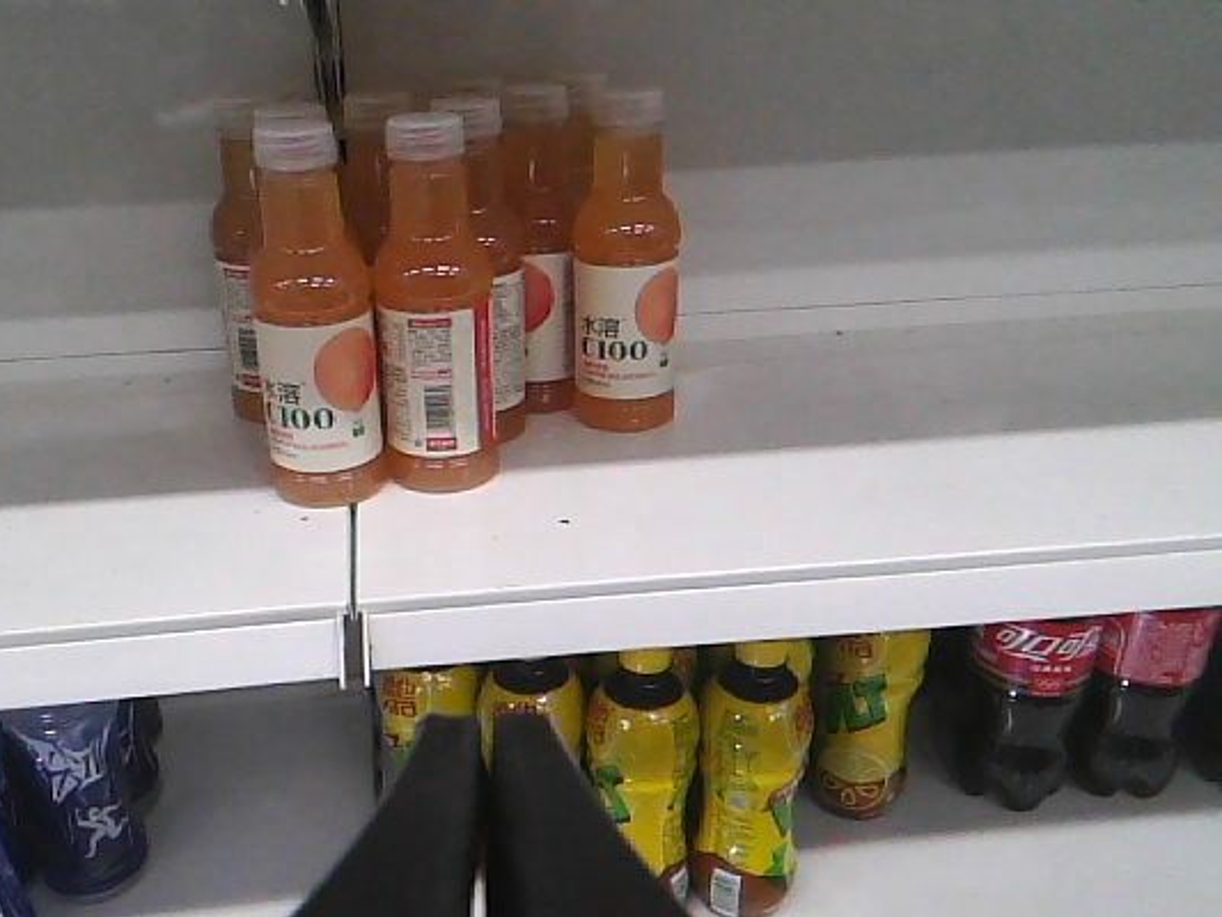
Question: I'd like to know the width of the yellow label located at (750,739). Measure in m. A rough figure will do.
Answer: Around 0.05 m, I'd say.

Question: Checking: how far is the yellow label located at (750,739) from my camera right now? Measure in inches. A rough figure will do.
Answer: Estimated at 26 in.

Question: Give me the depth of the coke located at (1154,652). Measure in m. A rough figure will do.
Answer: Depth: 0.75 m.

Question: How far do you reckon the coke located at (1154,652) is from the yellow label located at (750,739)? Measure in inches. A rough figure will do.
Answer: approx 12 in

